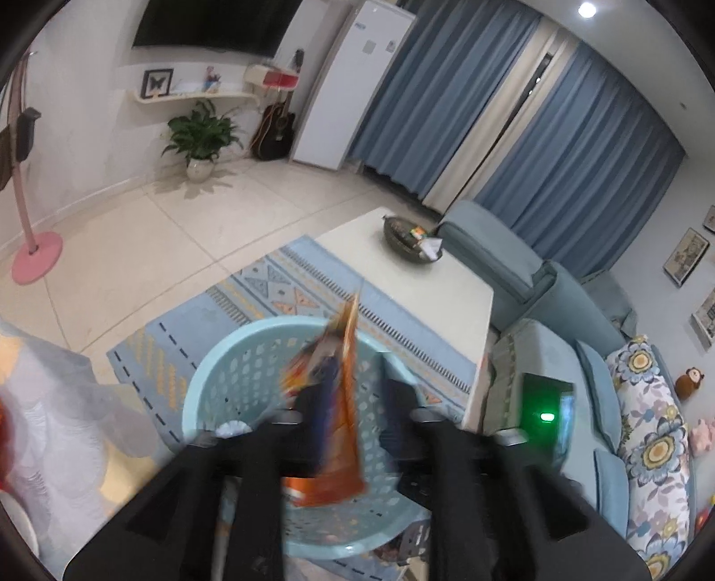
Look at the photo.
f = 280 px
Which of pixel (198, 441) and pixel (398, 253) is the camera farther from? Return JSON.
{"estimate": "pixel (398, 253)"}
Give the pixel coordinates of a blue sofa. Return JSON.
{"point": [581, 340]}
